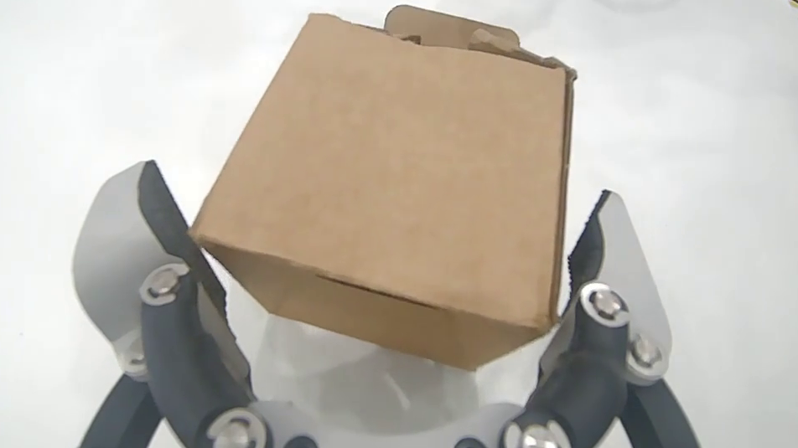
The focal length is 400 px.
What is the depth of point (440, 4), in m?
0.26
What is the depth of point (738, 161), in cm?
20.0
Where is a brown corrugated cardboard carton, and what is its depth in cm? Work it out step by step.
Pixel: (389, 196)
Opposite edges: (243, 131), (562, 220)
Apparent span = sqrt((562 - 243)^2 + (220 - 131)^2) = 331 px
Physical span ≈ 8.2 cm
Depth = focal length * physical span / apparent span = 400 * 8.2 / 331 = 9.9 cm
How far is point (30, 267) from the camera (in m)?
0.16
